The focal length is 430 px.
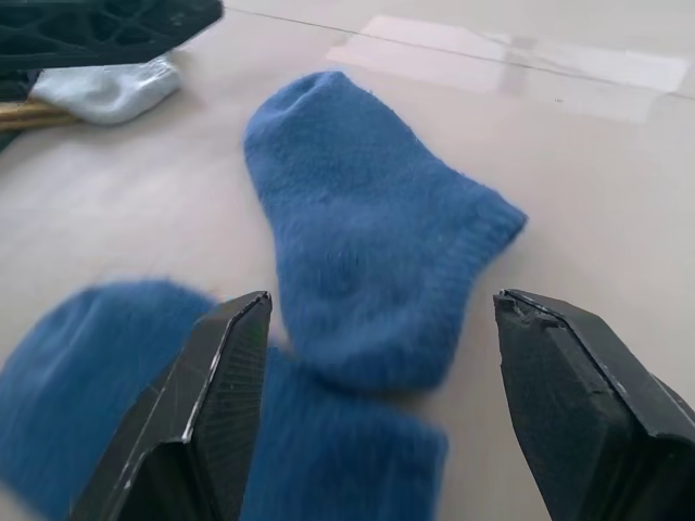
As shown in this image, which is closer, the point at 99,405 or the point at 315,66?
the point at 99,405

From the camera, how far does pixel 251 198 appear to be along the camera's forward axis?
0.629 ft

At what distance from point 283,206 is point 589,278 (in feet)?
0.368

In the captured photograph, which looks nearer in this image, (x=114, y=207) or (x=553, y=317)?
(x=553, y=317)

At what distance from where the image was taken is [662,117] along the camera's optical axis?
7.30 inches

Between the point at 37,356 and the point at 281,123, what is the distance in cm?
12.9

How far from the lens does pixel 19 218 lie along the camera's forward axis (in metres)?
0.210

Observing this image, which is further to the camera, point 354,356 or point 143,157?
point 143,157

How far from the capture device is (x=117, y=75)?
25.2 centimetres

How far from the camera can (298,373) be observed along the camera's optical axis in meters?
0.120

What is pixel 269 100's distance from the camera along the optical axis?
0.709 ft

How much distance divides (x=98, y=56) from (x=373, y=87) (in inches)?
5.49

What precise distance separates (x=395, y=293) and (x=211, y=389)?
3.08 inches

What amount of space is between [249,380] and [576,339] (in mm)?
59

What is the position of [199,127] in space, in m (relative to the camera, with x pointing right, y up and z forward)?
(-0.079, 0.073, 0.233)

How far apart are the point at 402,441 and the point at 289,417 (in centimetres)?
3.0

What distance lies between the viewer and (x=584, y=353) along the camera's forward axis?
6.9 cm

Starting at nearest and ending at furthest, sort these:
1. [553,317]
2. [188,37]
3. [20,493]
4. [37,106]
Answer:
[553,317]
[20,493]
[188,37]
[37,106]

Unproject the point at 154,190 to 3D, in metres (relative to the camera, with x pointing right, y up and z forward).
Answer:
(-0.091, 0.034, 0.206)

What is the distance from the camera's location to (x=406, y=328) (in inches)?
4.79

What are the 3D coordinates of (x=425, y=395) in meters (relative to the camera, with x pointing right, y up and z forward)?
(0.023, -0.038, 0.120)

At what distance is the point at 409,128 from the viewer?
0.621ft

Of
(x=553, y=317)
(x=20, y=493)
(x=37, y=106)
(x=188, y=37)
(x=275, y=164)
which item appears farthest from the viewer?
(x=37, y=106)
